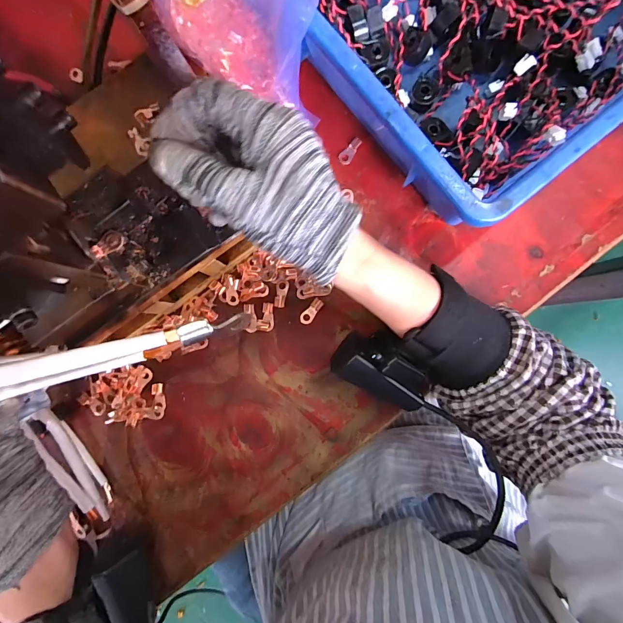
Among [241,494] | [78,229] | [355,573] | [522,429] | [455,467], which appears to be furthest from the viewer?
[455,467]

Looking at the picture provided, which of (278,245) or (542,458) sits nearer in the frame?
(278,245)

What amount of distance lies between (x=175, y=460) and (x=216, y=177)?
10.06 inches

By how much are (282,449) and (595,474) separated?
8.62 inches

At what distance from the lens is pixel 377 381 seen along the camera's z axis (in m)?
0.256

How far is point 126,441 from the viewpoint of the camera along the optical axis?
12.84 inches

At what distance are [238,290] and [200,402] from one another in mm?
105

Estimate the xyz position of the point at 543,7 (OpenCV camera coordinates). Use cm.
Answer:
(18.6, -24.3, 28.9)

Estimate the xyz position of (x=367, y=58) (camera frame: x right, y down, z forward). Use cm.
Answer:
(4.9, -22.2, 31.6)

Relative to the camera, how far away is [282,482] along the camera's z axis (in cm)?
31.4

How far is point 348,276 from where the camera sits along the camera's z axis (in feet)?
0.672

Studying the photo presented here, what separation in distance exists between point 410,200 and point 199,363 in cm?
24.1

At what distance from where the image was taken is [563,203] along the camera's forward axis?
1.040ft

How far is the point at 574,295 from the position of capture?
46.8 cm

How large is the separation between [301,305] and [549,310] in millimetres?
1067

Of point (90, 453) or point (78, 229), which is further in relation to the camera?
point (90, 453)

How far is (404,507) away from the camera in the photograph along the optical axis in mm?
376

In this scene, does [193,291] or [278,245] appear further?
[193,291]

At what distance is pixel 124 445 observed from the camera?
32.6 centimetres

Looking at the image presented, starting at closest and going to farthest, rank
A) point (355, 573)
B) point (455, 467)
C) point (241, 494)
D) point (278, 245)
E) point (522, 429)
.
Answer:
1. point (278, 245)
2. point (522, 429)
3. point (241, 494)
4. point (355, 573)
5. point (455, 467)

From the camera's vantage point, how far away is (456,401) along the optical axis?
264mm

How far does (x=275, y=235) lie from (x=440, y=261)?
0.607 ft

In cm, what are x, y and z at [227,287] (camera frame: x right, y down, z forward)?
(-7.6, -2.1, 32.3)
